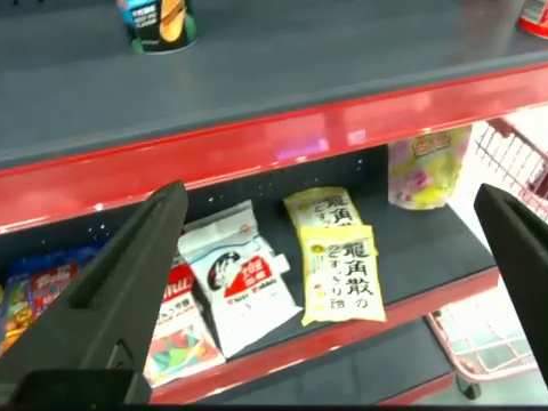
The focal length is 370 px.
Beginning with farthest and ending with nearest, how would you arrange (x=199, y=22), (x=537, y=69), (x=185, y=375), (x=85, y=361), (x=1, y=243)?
(x=1, y=243) > (x=185, y=375) > (x=199, y=22) > (x=537, y=69) > (x=85, y=361)

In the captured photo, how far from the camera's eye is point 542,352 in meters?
0.086

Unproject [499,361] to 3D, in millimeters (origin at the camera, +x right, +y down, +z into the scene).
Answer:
(650, 450, 1010)

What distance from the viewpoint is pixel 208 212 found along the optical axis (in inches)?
28.95

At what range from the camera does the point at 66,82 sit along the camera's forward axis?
1.067ft

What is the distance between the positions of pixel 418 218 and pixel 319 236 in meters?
0.213

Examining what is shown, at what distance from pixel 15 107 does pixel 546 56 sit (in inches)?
17.12

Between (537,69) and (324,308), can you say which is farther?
(324,308)

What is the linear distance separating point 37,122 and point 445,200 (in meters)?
0.685

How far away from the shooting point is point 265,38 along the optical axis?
36.1 cm

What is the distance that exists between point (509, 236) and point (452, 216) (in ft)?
2.245

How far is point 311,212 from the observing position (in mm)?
723

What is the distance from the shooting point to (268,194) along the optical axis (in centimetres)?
75.0

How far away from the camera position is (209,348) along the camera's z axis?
1.842ft

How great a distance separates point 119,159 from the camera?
0.252m

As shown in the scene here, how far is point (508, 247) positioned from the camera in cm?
10.2

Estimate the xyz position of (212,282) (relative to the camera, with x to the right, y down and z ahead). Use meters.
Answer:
(-0.095, 0.123, 0.601)

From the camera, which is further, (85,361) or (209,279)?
(209,279)

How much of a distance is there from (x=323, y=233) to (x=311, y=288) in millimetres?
119

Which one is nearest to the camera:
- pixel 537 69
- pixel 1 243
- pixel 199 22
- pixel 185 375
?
pixel 537 69

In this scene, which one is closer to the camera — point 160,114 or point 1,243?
point 160,114

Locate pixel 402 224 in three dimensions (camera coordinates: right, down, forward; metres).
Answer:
(0.254, 0.038, 0.713)

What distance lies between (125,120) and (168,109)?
1.20 inches
